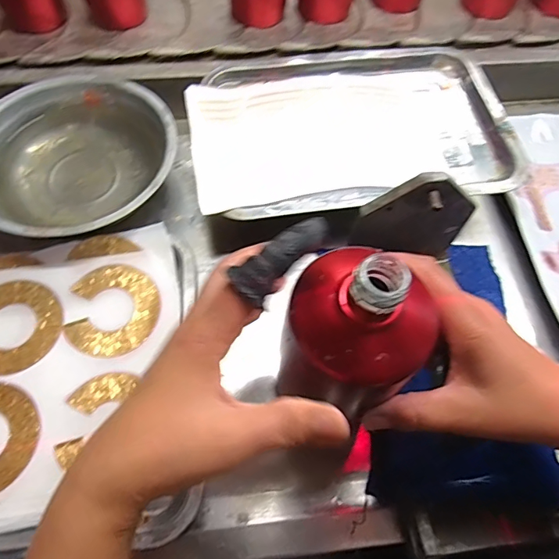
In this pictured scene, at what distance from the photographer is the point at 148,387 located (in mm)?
220

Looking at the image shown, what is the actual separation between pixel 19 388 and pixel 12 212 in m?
0.175

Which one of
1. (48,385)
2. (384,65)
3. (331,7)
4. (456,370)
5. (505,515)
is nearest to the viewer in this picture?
(456,370)

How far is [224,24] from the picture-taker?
0.558 metres

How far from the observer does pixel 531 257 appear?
451mm

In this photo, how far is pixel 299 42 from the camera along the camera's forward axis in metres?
0.557

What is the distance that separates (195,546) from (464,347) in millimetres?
237

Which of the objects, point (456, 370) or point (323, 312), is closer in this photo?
point (323, 312)

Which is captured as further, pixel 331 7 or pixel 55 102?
pixel 331 7

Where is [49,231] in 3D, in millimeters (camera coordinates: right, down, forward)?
(-196, -41, 382)

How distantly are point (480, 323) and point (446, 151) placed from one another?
0.253 meters

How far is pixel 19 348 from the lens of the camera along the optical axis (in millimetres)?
386

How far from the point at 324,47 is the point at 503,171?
269 mm

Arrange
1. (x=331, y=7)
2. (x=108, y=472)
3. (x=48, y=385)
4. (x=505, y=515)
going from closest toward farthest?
(x=108, y=472) < (x=505, y=515) < (x=48, y=385) < (x=331, y=7)

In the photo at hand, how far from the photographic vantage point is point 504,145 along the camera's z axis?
17.88 inches

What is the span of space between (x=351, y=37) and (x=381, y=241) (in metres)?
0.315

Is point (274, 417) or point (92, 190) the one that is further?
point (92, 190)

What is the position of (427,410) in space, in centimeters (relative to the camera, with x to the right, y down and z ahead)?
(8.3, 7.4, 26.5)

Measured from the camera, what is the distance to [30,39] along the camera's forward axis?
1.768ft

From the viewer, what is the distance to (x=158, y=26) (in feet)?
1.837

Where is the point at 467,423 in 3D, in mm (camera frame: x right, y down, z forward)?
(105, 80, 263)

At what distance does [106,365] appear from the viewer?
384 millimetres

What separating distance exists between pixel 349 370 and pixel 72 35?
1.802ft
